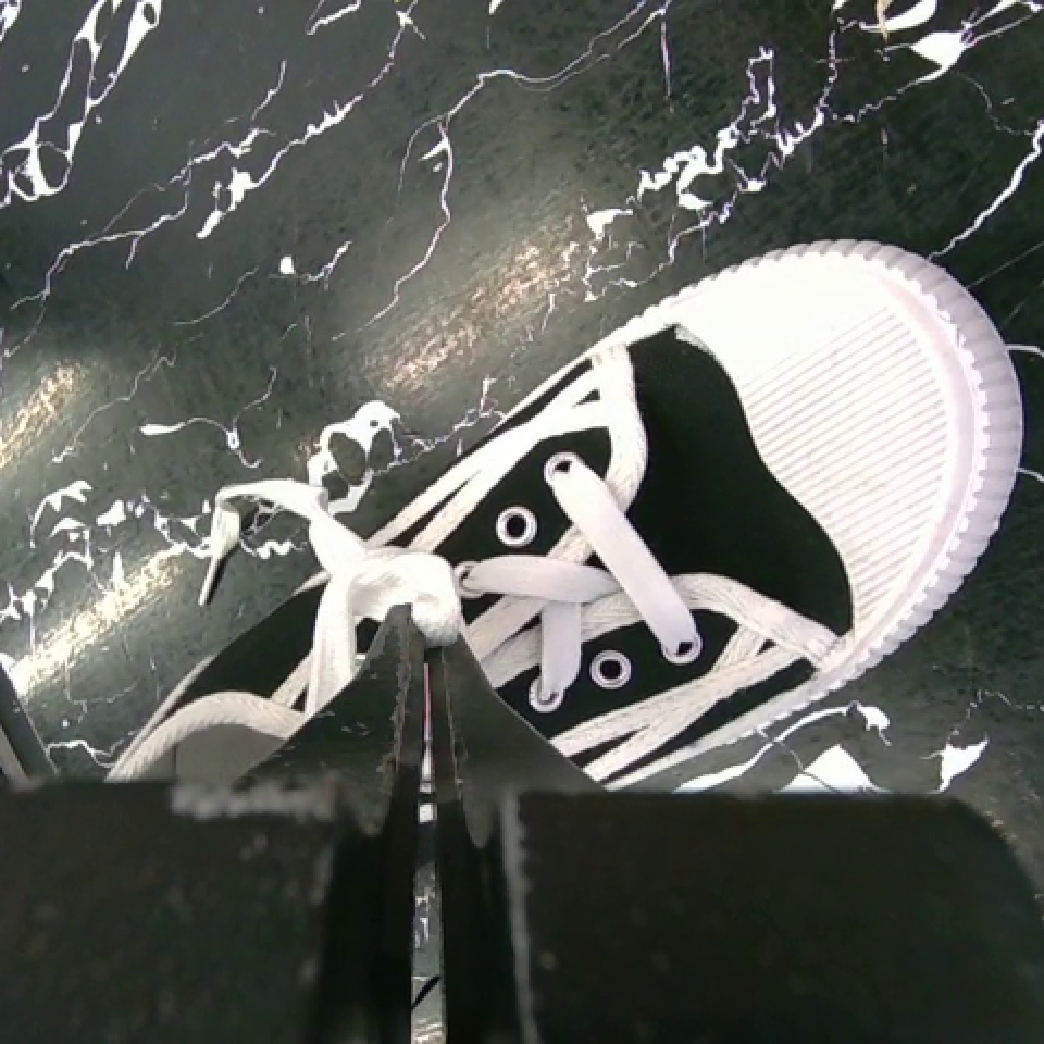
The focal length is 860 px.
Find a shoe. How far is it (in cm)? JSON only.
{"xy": [736, 501], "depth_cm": 17.9}
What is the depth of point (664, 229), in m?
0.216
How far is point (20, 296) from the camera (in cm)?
30.9
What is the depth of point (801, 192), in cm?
20.2
